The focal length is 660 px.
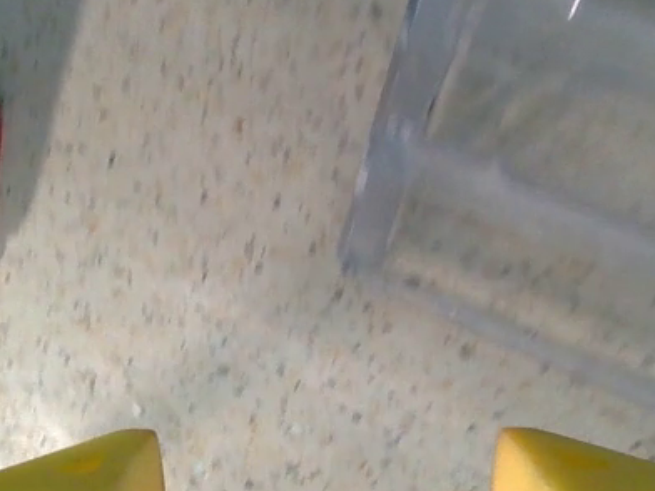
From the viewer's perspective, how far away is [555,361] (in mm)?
176

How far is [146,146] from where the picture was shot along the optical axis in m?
0.204

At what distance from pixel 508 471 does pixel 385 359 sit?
0.105m

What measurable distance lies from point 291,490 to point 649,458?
0.106 m

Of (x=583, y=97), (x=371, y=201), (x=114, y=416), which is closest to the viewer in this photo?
(x=583, y=97)

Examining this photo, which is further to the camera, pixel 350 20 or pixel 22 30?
pixel 22 30

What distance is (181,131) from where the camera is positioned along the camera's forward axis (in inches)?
7.84

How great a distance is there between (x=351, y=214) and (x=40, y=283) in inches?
4.67

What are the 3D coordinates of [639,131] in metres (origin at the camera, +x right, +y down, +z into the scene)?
(0.076, -0.028, 0.158)

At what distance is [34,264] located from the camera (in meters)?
0.229

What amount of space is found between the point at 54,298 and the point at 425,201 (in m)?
0.136

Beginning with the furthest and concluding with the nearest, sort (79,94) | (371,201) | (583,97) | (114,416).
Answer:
(114,416) → (79,94) → (371,201) → (583,97)

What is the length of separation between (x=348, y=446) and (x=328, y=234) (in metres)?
0.066

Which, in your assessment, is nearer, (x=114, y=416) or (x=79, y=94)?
(x=79, y=94)

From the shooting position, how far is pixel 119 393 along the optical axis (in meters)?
0.228

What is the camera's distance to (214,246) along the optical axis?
204mm

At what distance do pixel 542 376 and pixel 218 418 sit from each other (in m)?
0.103

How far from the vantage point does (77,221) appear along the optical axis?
0.219 metres

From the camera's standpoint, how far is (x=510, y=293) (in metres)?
0.177

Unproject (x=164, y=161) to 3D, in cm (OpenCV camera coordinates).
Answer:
(-5.1, -2.7, 20.3)

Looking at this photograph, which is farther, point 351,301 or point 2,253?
point 2,253

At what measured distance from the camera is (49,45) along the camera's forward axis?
0.209 metres

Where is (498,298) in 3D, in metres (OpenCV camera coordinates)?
(0.046, 0.014, 0.178)
